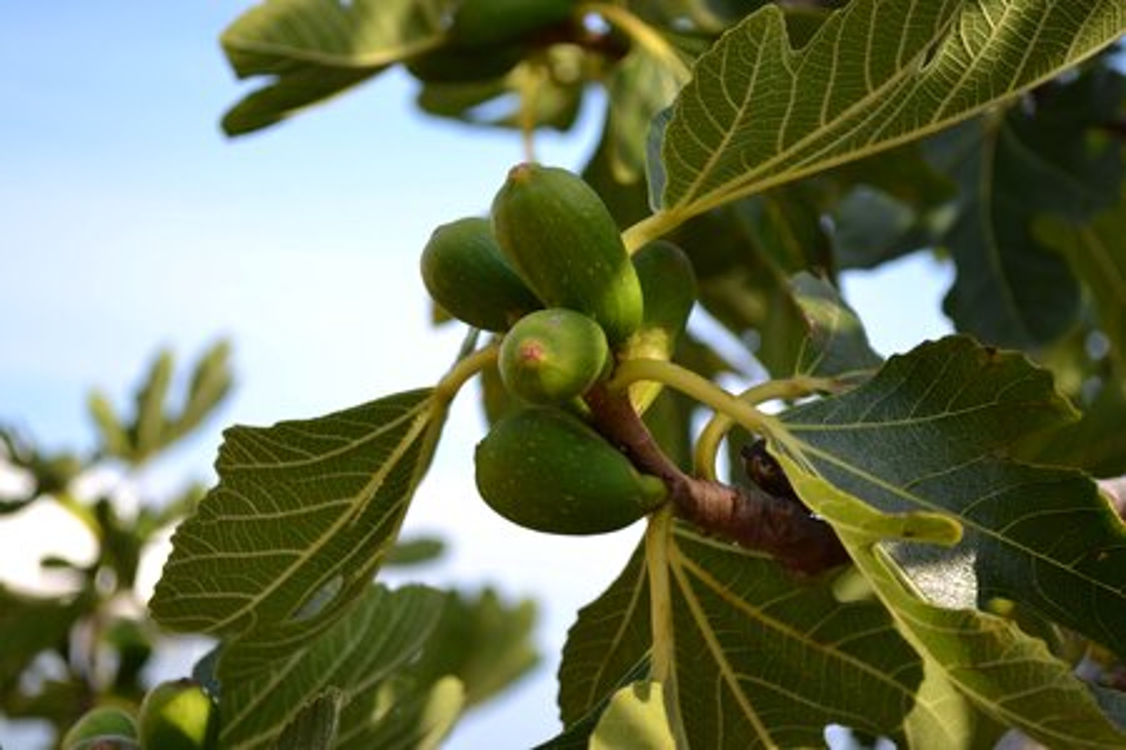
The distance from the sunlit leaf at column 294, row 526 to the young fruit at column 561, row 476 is 8.8 centimeters.
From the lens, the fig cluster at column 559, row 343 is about 56.5 centimeters away.
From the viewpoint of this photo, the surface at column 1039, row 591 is 59.2 centimeters away.
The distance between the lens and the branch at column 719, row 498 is 60.9 centimeters.
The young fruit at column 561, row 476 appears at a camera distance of 57.6 centimeters.
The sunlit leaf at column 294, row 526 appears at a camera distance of 63.4 centimeters.
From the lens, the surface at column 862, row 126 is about 62.1 centimeters away.
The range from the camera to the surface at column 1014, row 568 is 59.3 centimeters.
